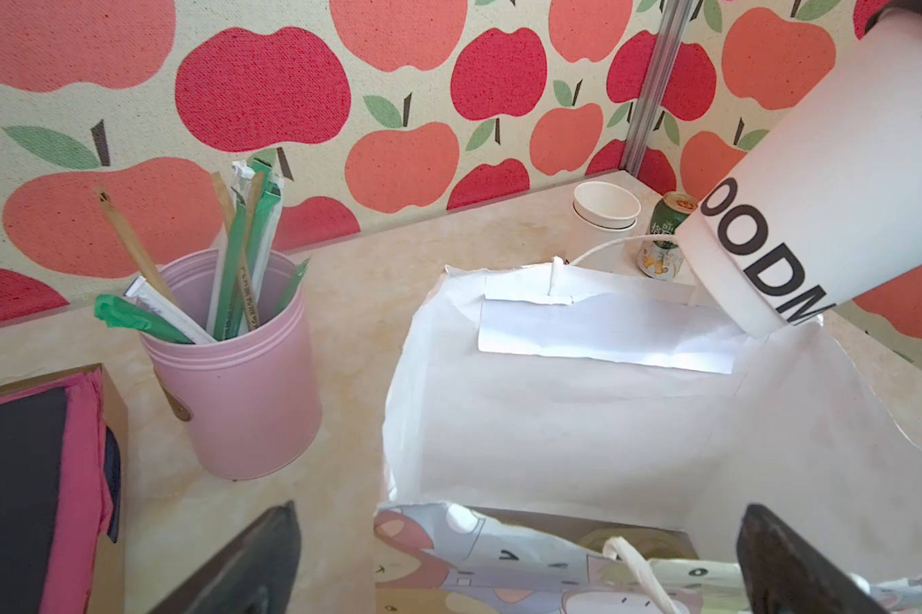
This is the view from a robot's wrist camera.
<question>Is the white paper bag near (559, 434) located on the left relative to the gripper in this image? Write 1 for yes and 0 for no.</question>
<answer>0</answer>
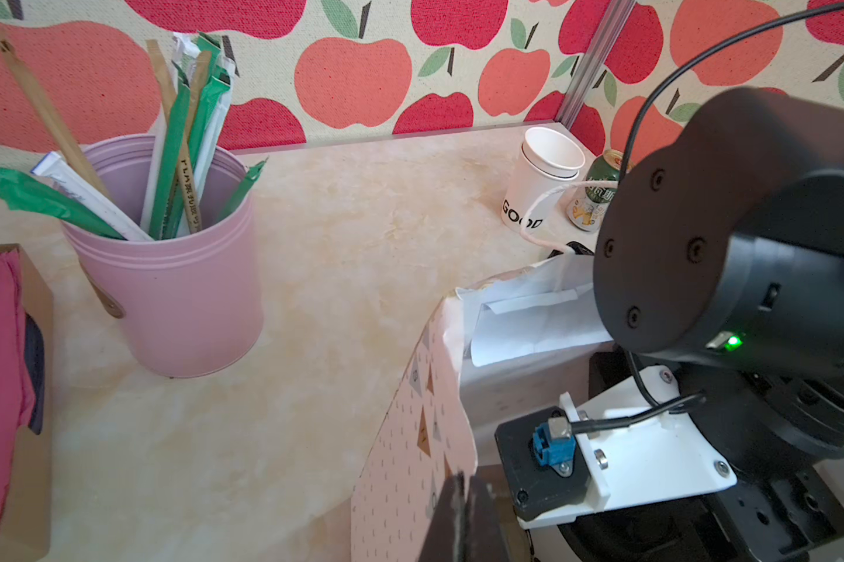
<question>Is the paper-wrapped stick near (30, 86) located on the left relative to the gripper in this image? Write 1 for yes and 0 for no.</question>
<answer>1</answer>
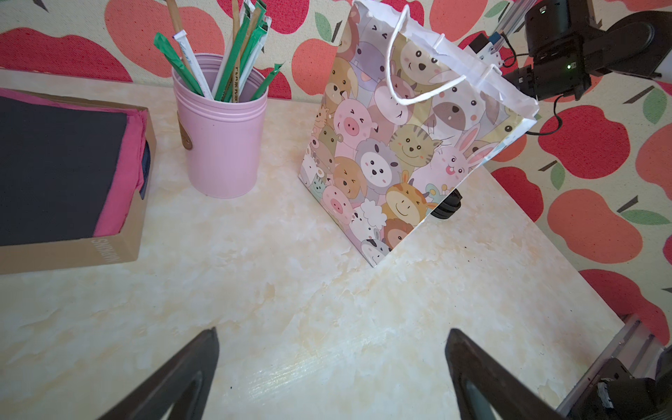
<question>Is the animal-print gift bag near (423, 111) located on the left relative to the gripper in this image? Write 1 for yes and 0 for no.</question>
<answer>0</answer>
